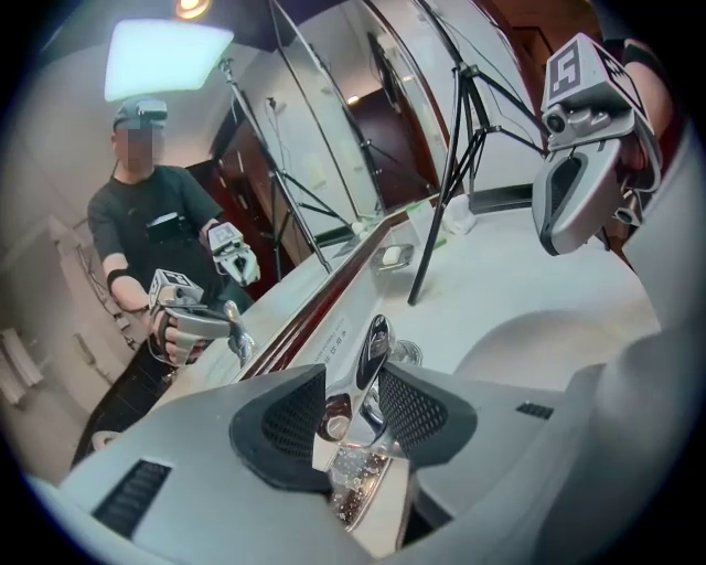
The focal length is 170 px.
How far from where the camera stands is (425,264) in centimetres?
29.1

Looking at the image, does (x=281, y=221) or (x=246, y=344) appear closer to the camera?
(x=246, y=344)

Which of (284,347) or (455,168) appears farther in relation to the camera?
(455,168)

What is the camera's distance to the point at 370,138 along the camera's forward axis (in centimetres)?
58.4

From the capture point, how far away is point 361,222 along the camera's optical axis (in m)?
0.715

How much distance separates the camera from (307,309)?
21.5cm

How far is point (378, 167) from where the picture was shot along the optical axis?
0.640 meters

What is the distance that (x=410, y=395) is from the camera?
0.251ft

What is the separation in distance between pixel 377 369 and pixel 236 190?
1870mm

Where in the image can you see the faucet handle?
(373,349)

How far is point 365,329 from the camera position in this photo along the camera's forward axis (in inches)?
12.43

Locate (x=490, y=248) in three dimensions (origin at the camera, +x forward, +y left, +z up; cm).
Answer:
(35.9, -37.2, 8.2)

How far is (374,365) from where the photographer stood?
0.100 m

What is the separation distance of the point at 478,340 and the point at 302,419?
25.1 centimetres

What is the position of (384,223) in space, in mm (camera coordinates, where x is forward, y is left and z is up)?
(450, -98, 160)

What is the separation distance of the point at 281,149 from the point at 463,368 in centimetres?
110.5

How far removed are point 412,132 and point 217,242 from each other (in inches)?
32.54

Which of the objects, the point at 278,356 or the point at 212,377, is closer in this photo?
the point at 278,356
